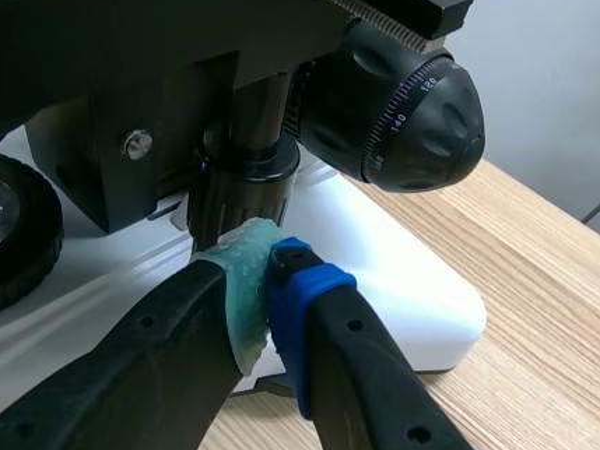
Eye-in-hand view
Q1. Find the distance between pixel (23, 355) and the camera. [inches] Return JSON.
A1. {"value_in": 6.3}

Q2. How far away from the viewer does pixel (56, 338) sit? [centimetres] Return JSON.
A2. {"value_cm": 16.7}

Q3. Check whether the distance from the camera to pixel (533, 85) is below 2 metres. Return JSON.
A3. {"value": true}

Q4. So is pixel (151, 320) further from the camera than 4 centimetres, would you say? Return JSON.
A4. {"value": true}

